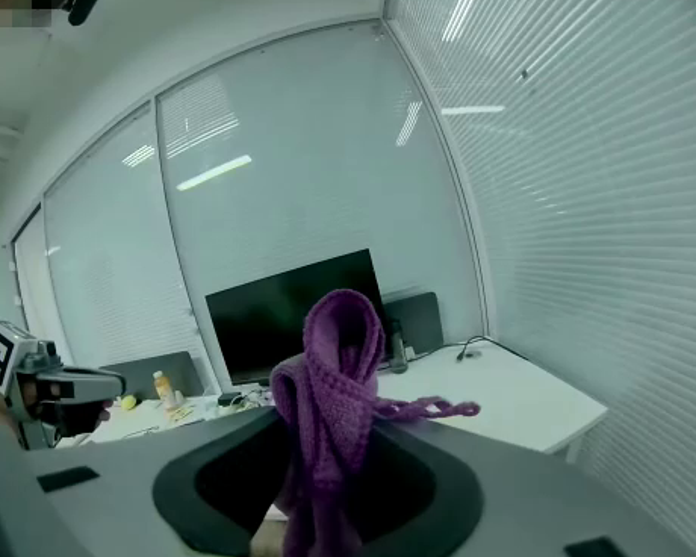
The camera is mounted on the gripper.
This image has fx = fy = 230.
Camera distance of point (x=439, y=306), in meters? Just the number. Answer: 0.929
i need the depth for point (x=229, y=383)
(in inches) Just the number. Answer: 36.3
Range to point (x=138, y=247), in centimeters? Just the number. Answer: 87.5
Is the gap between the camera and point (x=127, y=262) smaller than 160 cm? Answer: yes
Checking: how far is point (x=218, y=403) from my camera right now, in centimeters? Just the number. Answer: 72.4
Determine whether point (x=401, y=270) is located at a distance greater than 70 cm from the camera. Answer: yes
